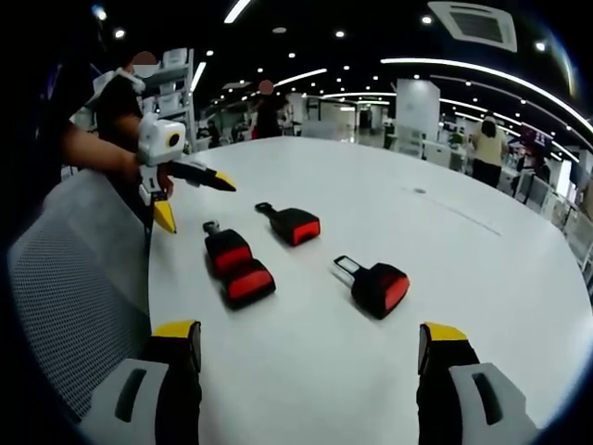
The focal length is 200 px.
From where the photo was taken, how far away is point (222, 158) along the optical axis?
2.985 feet

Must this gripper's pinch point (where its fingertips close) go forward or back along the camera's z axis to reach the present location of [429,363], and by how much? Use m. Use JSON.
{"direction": "back", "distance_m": 0.065}

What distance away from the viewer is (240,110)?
15.635ft

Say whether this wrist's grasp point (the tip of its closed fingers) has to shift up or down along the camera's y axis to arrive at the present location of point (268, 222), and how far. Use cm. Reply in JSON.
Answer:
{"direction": "up", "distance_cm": 7.3}

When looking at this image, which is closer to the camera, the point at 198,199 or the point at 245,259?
the point at 245,259

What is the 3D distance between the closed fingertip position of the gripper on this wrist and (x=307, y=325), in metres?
0.05

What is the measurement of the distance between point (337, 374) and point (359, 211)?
28.5 cm

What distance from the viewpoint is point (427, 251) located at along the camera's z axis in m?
0.25

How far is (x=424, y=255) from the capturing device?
0.24m

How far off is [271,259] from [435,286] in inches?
8.42

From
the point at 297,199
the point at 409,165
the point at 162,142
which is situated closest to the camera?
the point at 162,142

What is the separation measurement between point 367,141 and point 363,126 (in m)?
0.77

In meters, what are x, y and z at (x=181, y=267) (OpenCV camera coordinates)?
(-0.175, 0.055, 0.238)

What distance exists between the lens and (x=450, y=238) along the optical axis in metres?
0.27

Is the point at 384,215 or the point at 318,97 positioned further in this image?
the point at 318,97

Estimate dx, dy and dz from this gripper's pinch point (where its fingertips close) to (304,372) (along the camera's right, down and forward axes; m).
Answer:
(-0.003, 0.055, 0.003)

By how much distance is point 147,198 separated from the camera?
23.2 cm

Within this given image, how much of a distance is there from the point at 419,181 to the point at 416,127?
4.73 metres

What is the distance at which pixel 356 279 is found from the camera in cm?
19.1

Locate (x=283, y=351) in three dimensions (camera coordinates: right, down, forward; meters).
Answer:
(-0.017, 0.107, 0.145)

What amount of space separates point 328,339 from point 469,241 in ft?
1.01

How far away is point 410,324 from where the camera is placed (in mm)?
157

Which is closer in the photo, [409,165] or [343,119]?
[409,165]

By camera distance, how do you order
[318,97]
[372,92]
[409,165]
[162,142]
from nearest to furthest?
1. [162,142]
2. [409,165]
3. [372,92]
4. [318,97]

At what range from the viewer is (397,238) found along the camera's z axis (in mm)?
279

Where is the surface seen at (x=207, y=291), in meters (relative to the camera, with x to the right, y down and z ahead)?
(-0.113, 0.074, 0.204)

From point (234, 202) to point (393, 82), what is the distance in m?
6.11
